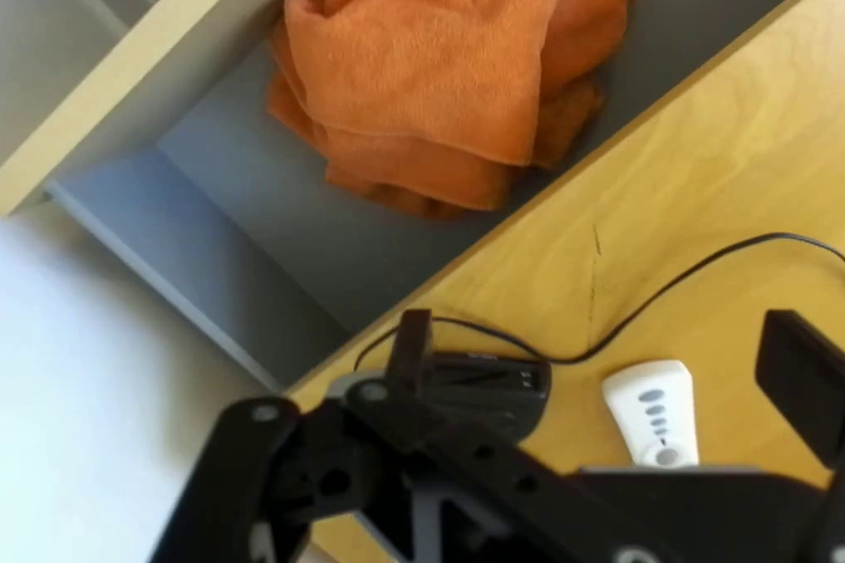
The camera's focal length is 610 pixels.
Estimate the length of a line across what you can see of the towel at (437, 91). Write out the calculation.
Actual size ≈ 32.0 cm
Edges: (268, 91), (598, 91)
Size in the image = 598 - 268 = 330 px
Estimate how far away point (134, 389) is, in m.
0.529
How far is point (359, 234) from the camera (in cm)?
65.6
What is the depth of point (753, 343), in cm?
44.1
